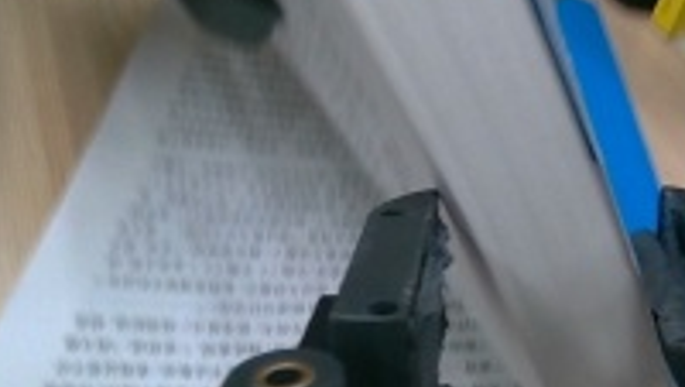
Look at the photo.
How far is the spot at (142, 121) from me, looking through this camera? I need it in cm. A rough figure will do.

~27 centimeters.

How far is the spot at (333, 289) from me, looking through this camera? I need it in cm. A rough figure will do.

~23 centimeters.

How far is the spot at (426, 337) from me, looking through this camera? I need it in cm. A rough figure will do.

~8 centimeters.

